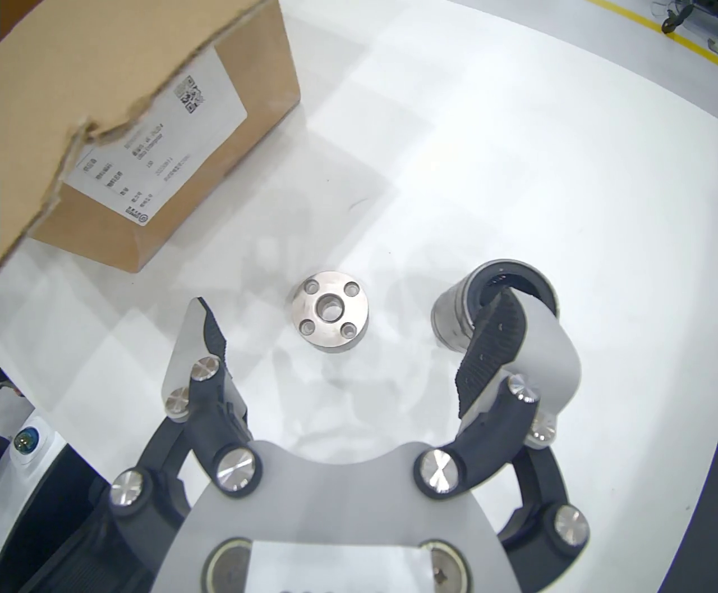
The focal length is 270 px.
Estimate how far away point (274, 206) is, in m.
0.246
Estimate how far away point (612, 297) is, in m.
0.200
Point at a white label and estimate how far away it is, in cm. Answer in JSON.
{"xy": [133, 176], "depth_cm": 17.8}
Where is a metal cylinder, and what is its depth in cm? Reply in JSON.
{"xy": [455, 309], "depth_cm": 15.7}
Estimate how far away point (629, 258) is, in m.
0.206
